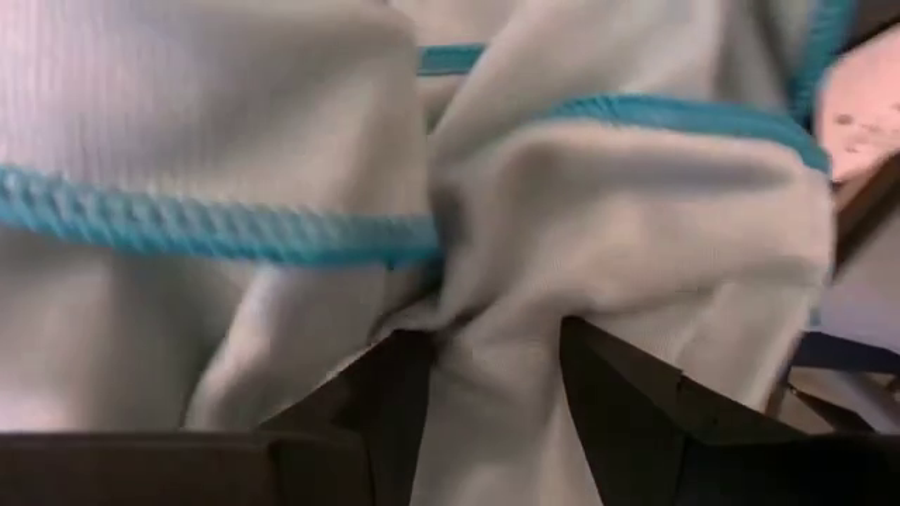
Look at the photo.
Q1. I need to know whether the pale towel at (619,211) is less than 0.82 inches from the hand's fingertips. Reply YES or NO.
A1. NO

